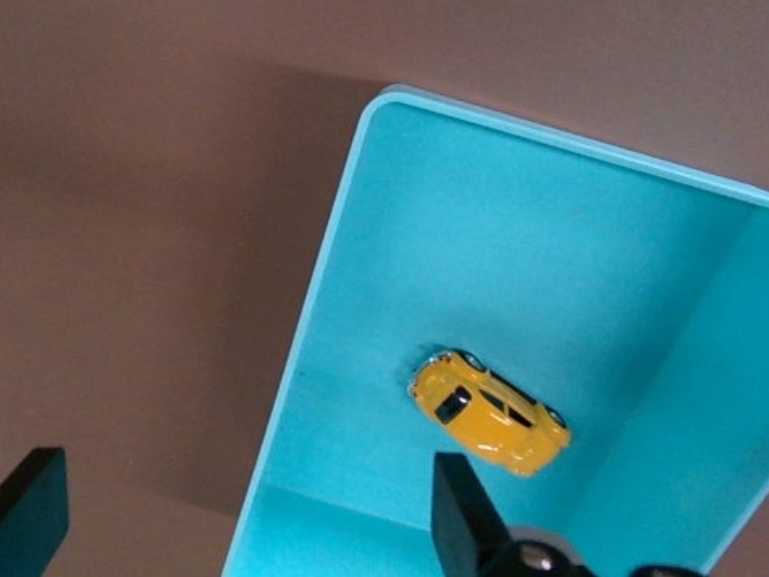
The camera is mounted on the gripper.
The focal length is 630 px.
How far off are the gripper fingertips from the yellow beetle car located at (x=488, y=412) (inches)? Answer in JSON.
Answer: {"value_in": 9.9}
